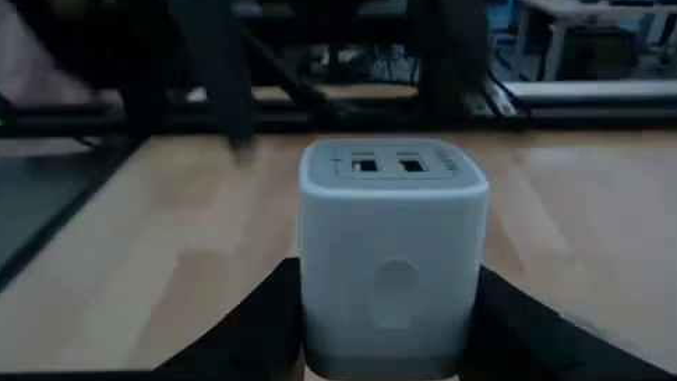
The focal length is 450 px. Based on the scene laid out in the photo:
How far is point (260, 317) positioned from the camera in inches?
2.88

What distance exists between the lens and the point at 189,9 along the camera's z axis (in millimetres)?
104

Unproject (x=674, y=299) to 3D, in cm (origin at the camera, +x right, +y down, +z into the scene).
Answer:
(22.4, 7.3, 30.0)

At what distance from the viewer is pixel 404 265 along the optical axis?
0.249 feet

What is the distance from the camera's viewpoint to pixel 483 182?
7.6 centimetres

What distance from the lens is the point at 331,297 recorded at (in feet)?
0.255

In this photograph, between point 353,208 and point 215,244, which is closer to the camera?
point 353,208

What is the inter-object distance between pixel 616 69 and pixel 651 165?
3053 mm

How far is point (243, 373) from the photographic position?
0.056 metres

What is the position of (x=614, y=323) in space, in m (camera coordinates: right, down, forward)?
(0.175, 0.084, 0.285)

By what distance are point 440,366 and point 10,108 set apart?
75.9 cm

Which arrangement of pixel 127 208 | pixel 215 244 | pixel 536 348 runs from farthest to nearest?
1. pixel 127 208
2. pixel 215 244
3. pixel 536 348

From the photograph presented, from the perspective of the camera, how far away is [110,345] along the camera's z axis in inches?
11.05

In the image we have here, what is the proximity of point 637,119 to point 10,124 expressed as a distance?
0.809 metres

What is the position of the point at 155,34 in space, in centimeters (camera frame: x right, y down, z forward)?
(-5.9, -5.1, 14.6)

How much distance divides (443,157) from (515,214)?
0.337 m

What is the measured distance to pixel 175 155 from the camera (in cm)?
52.9

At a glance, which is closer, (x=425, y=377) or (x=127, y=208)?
(x=425, y=377)

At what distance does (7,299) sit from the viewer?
32.0 cm

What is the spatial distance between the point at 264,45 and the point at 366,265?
48.9cm

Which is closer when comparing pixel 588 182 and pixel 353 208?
pixel 353 208

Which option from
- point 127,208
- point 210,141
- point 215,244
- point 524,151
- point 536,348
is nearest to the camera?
point 536,348

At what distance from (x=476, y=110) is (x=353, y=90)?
17.6cm
